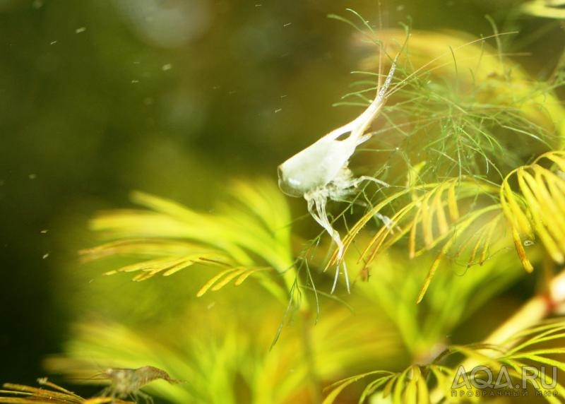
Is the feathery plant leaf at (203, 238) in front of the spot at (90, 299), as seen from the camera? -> Yep.
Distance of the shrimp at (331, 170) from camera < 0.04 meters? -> Nope.
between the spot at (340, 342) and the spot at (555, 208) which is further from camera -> The spot at (340, 342).
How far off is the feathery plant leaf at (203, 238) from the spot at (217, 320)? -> 0.026 meters.
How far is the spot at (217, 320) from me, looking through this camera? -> 0.110 meters.
